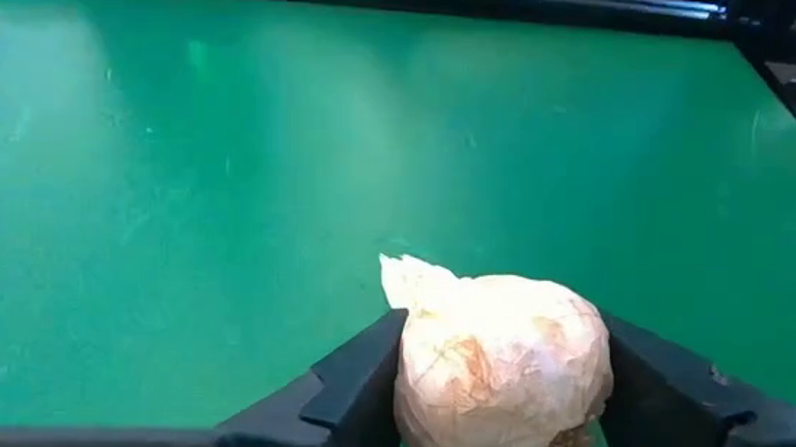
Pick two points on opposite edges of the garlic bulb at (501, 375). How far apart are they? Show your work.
Physical size ≈ 4.0 cm
Opposite edges: (394, 386), (610, 365)
Size in pixels = √((610 - 394)² + (386 - 365)²) = 217 px
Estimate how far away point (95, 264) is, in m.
0.137
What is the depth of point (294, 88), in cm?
20.4
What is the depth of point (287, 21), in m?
0.241
